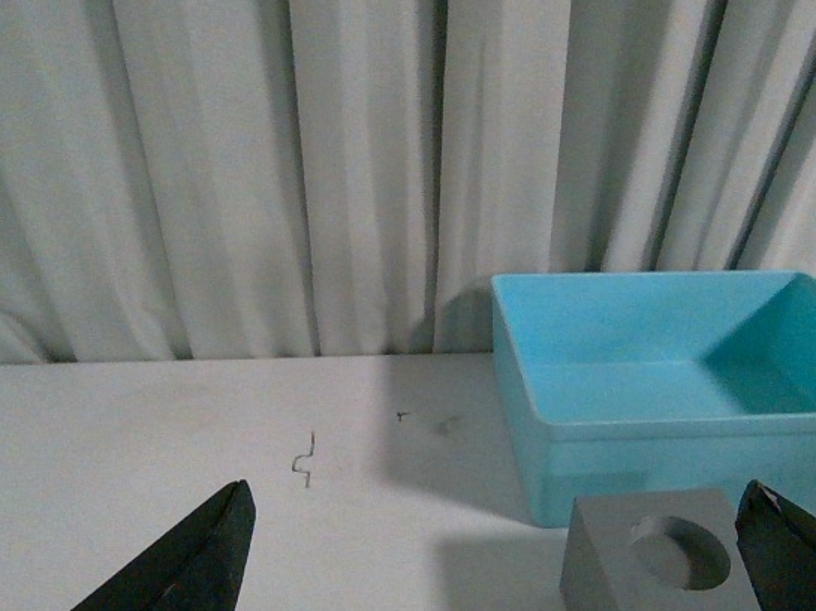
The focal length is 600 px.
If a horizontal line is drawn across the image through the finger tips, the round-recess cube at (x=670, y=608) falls below it.
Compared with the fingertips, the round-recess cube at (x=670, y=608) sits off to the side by 4.1 inches right.
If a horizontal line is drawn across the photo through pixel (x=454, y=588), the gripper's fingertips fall above it.
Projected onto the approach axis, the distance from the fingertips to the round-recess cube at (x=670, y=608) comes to 4.2 inches.
